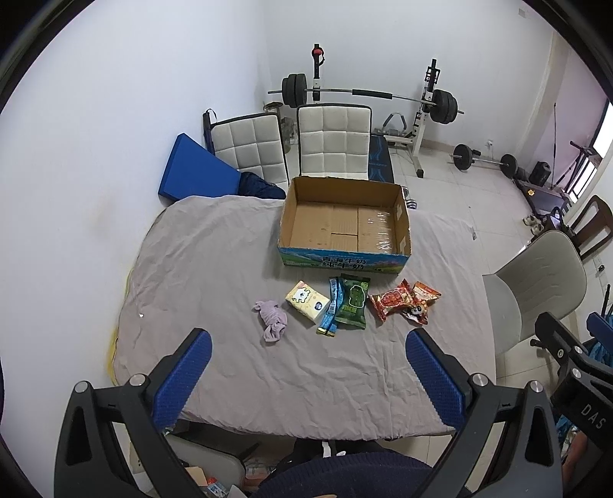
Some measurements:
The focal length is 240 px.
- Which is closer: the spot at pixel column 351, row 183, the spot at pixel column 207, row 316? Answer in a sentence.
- Of the spot at pixel column 351, row 183 and the spot at pixel column 207, row 316, nearest the camera position is the spot at pixel column 207, row 316.
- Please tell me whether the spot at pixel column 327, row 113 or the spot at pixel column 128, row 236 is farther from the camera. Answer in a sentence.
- As for the spot at pixel column 327, row 113 and the spot at pixel column 128, row 236, the farther away is the spot at pixel column 327, row 113.
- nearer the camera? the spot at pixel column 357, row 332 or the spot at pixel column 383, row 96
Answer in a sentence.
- Comparing how far the spot at pixel column 357, row 332 and the spot at pixel column 383, row 96 are from the camera, the nearer is the spot at pixel column 357, row 332.
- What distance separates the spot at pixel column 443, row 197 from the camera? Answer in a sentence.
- The spot at pixel column 443, row 197 sits 180.9 cm from the camera.
